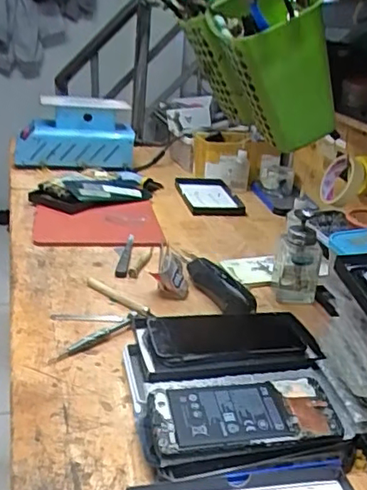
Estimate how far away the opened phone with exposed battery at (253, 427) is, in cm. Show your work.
Edges: (139, 432), (331, 403)
Real size: about 17.2 cm
Size in the image = sqrt((331 - 139)^2 + (432 - 403)^2) = 194 px
Focal length: about 570 px
Distance = focal length * real size / size in the image = 570 * 17.2 / 194 = 50.5 cm
